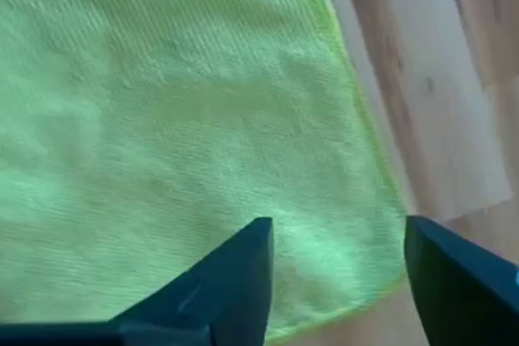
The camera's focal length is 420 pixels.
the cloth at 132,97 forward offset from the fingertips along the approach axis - 6.1 cm.
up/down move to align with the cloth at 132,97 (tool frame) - 2.3 cm up.
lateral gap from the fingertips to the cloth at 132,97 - 7.4 cm left.
